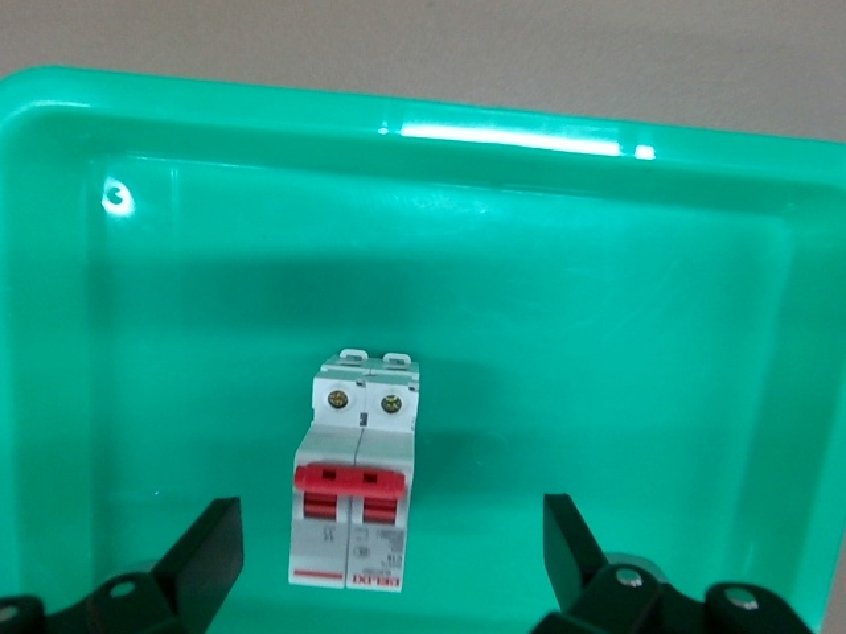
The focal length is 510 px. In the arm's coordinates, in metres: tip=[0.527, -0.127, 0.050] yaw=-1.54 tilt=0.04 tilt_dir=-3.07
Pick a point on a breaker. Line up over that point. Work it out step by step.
Breaker: at (352, 492)
Where the gripper would land: (392, 505)
Offset right in the image ≈ -0.011 m
Offset up in the image ≈ 0.013 m
Image right, in the arm's axes = (cos(yaw), sin(yaw)) = (cos(-1.54), sin(-1.54)) = (0.031, -1.000)
Image up, in the arm's axes = (-sin(yaw), cos(yaw)) = (1.000, 0.031)
Move = offset right × image right + offset up × image up = -0.011 × (0.031, -1.000) + 0.013 × (1.000, 0.031) = (0.013, 0.011) m
Goal = tip + move = (0.527, -0.127) + (0.013, 0.011) = (0.540, -0.116) m
Length of the move = √(0.013² + 0.011²) = 0.017 m
Lined up before moving (within 0.02 m)? 0.017 < 0.02, so yes
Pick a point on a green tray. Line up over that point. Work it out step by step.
Green tray: at (395, 105)
Where the gripper would land: (392, 505)
Offset right in the image ≈ 0.003 m
Offset up in the image ≈ 0.127 m
Image right, in the arm's axes = (cos(yaw), sin(yaw)) = (cos(-1.54), sin(-1.54)) = (0.031, -1.000)
Image up, in the arm's axes = (-sin(yaw), cos(yaw)) = (1.000, 0.031)
Move = offset right × image right + offset up × image up = 0.003 × (0.031, -1.000) + 0.127 × (1.000, 0.031) = (0.127, 0.001) m
Goal = tip + move = (0.527, -0.127) + (0.127, 0.001) = (0.654, -0.126) m
Length of the move = √(0.127² + 0.001²) = 0.127 m
Lined up before moving (within 0.02 m)? 0.127 ≥ 0.02, so no
